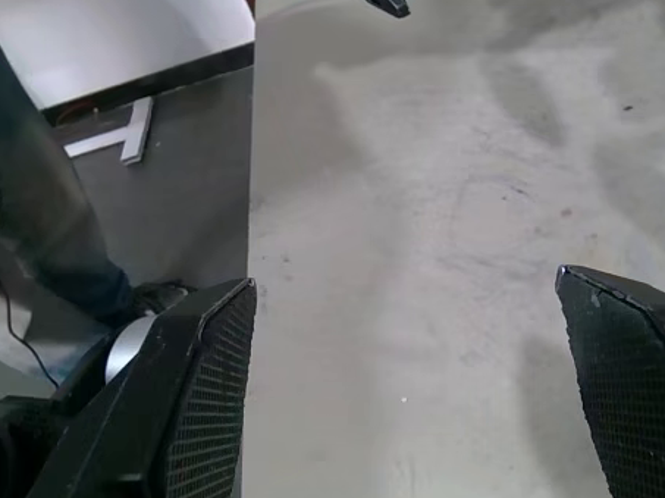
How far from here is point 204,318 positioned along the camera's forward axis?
3.19 inches

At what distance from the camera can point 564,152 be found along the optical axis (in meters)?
0.25

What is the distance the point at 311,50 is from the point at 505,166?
16.0cm

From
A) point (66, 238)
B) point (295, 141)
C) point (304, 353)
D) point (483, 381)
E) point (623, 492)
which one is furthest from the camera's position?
point (66, 238)

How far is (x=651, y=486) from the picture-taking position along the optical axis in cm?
7.3

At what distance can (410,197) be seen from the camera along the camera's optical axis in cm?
25.8

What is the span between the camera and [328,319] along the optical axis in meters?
0.23

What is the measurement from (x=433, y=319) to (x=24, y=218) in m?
0.80

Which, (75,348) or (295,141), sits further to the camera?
(75,348)

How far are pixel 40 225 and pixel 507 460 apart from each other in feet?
2.80

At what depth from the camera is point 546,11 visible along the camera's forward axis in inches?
12.36

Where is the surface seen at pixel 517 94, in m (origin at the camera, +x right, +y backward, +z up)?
(0.091, -0.279, 0.076)

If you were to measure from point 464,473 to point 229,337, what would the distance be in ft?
0.40

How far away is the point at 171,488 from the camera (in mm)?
63

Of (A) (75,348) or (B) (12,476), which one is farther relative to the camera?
(A) (75,348)

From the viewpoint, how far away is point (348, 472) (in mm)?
190

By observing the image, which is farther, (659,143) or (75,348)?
(75,348)

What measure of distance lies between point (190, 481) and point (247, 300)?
0.04 meters

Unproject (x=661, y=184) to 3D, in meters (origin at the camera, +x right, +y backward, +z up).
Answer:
(0.130, -0.222, 0.026)

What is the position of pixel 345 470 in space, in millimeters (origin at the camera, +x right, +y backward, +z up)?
(5, -191, -73)

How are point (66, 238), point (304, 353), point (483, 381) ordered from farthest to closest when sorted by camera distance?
1. point (66, 238)
2. point (304, 353)
3. point (483, 381)

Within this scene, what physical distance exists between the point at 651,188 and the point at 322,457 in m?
0.16

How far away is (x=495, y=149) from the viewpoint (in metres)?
0.26
